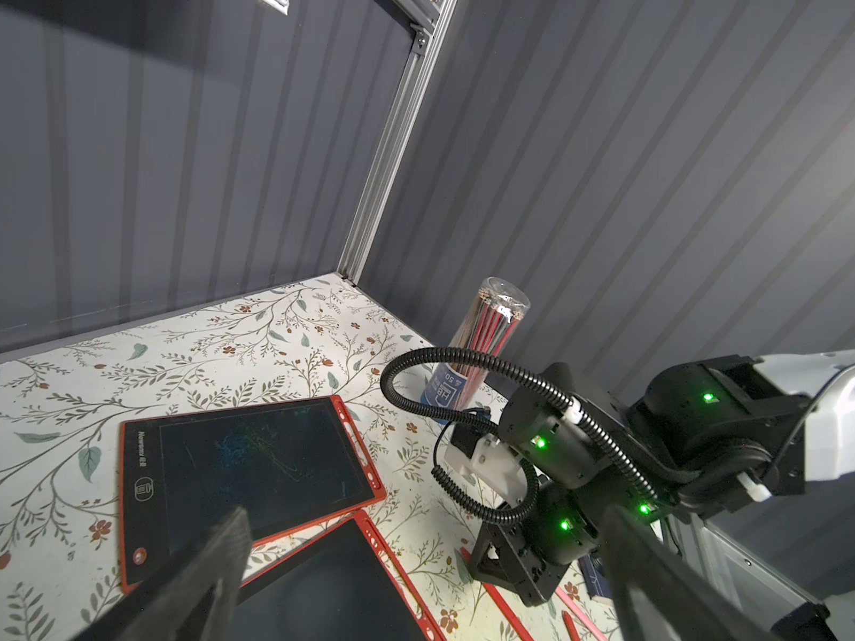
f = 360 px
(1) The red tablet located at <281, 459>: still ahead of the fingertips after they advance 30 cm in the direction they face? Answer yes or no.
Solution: No
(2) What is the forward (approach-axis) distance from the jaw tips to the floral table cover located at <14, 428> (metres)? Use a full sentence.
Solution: The forward offset of the floral table cover located at <14, 428> from the gripper's fingertips along the gripper's pointing direction is 0.163 m.
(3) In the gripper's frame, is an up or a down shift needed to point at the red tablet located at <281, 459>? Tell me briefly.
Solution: Move down.
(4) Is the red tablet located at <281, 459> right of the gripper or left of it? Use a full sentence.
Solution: The red tablet located at <281, 459> is positioned to the gripper's left.
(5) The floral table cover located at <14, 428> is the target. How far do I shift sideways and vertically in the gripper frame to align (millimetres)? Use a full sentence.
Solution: The gripper should go 334 mm to the left and 119 mm down.
